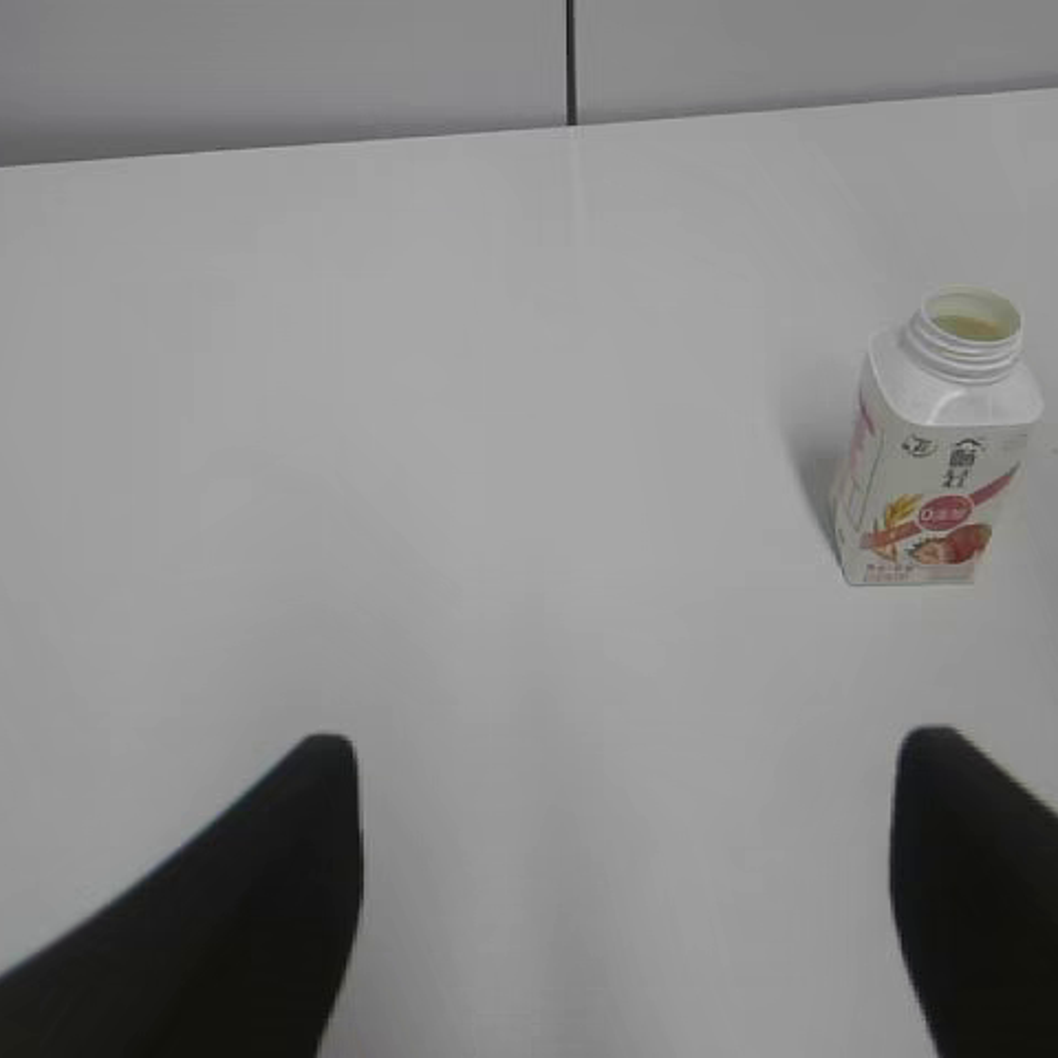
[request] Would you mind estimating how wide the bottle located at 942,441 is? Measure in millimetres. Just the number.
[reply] 60
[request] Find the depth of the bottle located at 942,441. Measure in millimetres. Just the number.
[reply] 367
